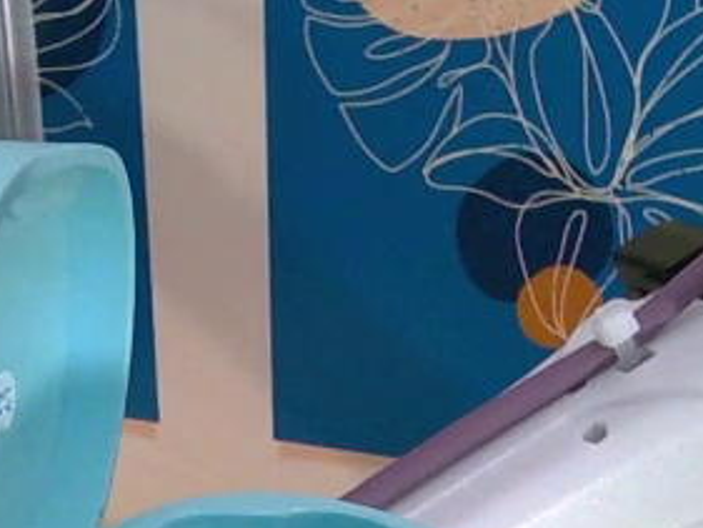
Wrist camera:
Prompt: From this vantage point, how far off is the surface at (641, 258) in cm? Roughly is fine. Digits only.
Response: 26

Prompt: From this vantage point, how far off is the surface at (619, 121) in cm? Roughly is fine. Digits only.
Response: 68

Prompt: From this vantage point, how far off is the surface at (539, 296) in cm? Roughly is fine. Digits only.
Response: 72

Prompt: From this vantage point, how far off is the surface at (461, 341) in cm? Roughly is fine. Digits only.
Response: 74

Prompt: From this vantage point, how far off is the surface at (539, 301) in cm? Roughly is fine. Digits only.
Response: 72

Prompt: From this vantage point, how far off is the surface at (604, 344) in cm? Roughly is fine. Digits only.
Response: 23

Prompt: Depth to the surface at (441, 514), please. Give it in cm. Roughly is fine. Digits only.
Response: 21

Prompt: The surface at (641, 258) is how far from the surface at (441, 514) in cm? Roughly is fine. Digits only.
Response: 9

